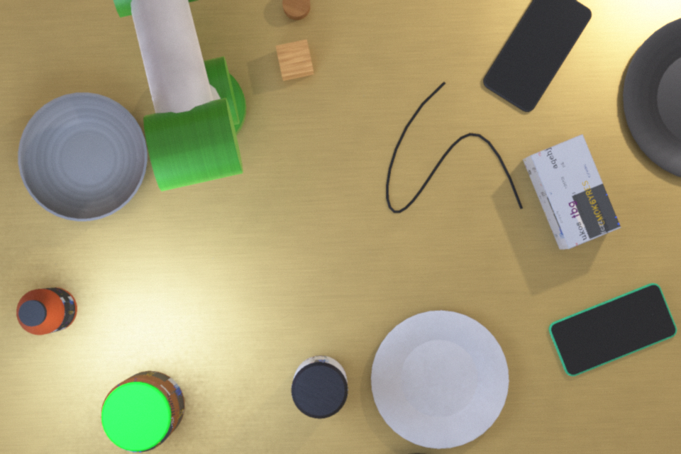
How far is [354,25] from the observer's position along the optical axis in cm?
183.4

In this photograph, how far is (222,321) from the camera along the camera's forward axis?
1.824m

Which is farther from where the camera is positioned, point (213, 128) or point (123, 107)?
point (123, 107)

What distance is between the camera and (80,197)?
1.818m

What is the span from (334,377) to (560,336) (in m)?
0.305

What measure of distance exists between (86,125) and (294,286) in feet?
1.068

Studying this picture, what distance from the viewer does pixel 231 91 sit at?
1.699 meters

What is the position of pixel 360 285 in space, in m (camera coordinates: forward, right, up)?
(1.826, 0.025, -0.073)

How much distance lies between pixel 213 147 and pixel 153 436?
1.253ft

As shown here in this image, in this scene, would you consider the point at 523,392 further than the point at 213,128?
Yes

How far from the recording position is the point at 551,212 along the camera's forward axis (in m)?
1.775

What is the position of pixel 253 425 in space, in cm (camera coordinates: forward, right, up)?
(182.1, -10.8, -24.6)

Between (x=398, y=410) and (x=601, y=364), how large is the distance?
0.258 m

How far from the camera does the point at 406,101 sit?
183.2 cm

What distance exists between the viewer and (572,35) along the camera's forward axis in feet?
5.994

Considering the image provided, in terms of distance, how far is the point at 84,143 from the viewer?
1824mm

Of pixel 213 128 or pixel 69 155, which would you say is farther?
pixel 69 155
